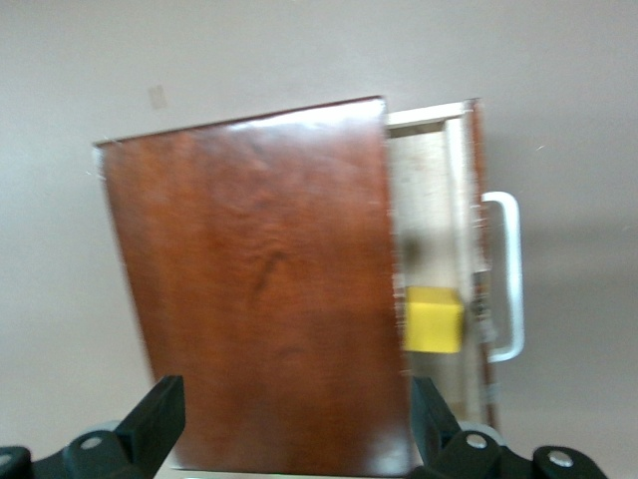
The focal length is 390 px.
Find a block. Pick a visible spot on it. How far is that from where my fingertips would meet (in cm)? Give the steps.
Where the fingertips would meet: pixel (297, 390), depth ≈ 16.4 cm
Block: pixel (434, 320), depth ≈ 35.9 cm
Forward = object depth - fingertip depth = 35.9 - 16.4 = 19.5 cm
Right of the fingertips ≈ 11.4 cm
Down from the fingertips ≈ 0.9 cm
Straight-line distance = √(forward² + right² + down²) = √(19.5² + 11.4² + 0.9²) = 22.6 cm
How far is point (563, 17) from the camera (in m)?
0.428
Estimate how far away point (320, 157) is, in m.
0.309
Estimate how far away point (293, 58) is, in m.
0.495
